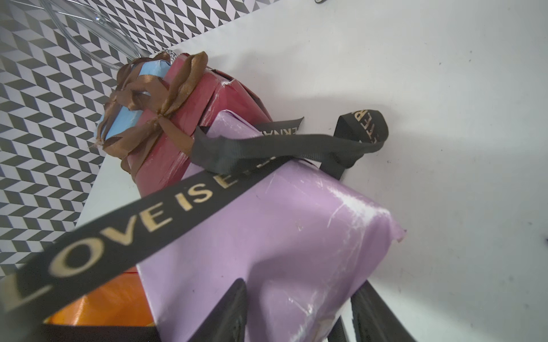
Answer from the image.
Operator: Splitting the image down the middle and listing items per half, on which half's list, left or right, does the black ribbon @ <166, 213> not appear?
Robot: Right
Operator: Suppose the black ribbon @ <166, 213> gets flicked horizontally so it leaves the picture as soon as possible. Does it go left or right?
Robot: Left
